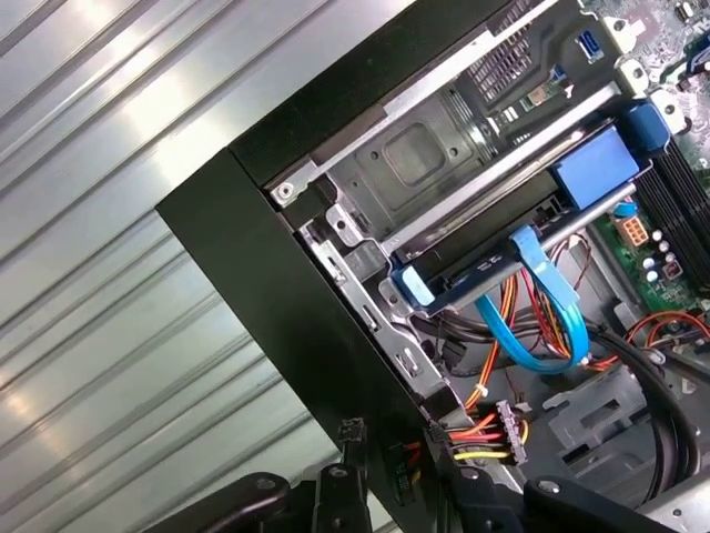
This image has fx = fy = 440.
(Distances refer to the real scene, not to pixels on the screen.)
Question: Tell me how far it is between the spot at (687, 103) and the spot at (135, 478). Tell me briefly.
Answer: About 20.1 inches apart.

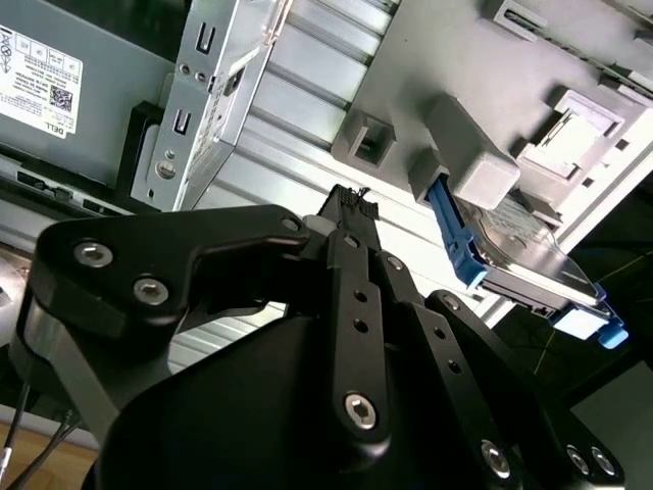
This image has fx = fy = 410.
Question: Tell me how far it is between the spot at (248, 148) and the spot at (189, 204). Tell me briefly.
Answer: About 4.7 inches apart.

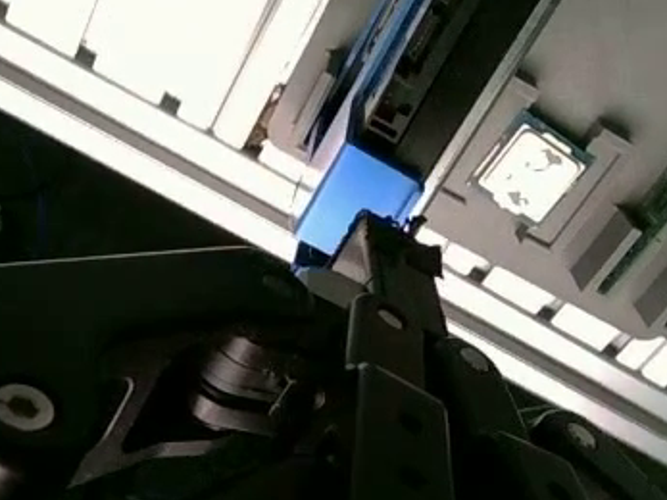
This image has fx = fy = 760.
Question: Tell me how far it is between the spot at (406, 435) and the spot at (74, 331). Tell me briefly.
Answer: About 1.6 inches apart.

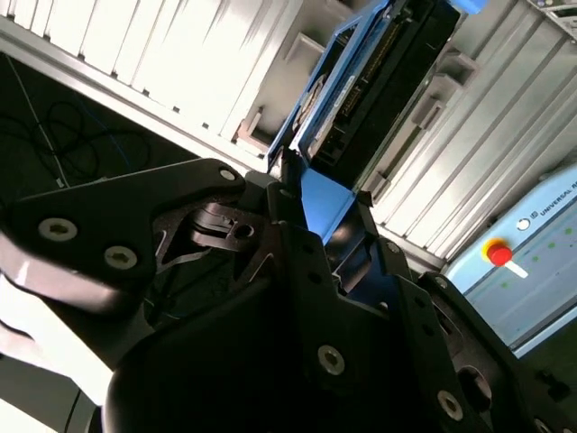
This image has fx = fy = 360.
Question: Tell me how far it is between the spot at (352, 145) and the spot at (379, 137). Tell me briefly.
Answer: About 0.4 inches apart.

